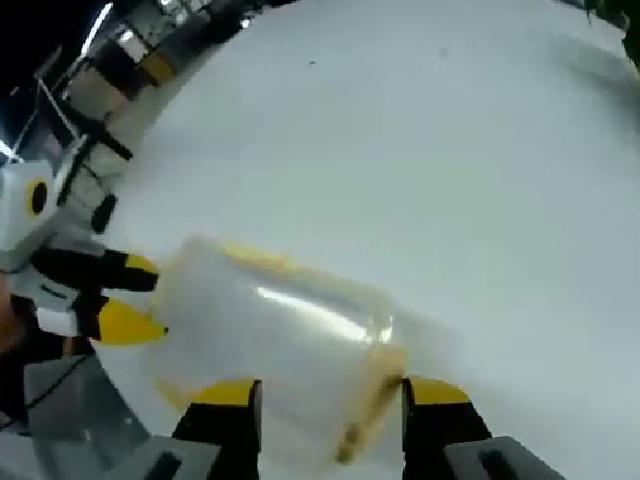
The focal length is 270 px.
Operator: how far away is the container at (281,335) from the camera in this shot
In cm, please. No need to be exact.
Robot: Around 21cm.
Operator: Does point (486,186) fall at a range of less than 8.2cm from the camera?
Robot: No.
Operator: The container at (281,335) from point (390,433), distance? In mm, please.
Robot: Around 118mm.
